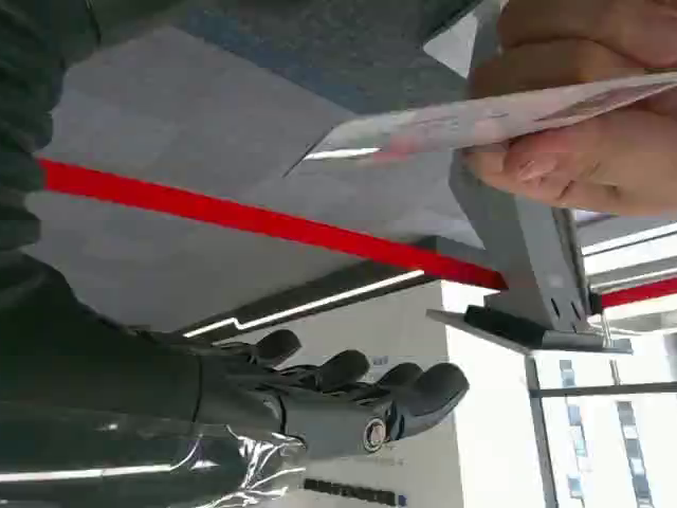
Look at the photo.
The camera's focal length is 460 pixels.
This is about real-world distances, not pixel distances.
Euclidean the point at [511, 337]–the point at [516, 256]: 22.5cm
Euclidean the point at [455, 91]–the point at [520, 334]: 108.5cm
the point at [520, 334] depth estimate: 106.0cm
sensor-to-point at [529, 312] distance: 110.2cm
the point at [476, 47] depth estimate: 136.8cm
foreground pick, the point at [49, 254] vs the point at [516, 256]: The point at [516, 256]
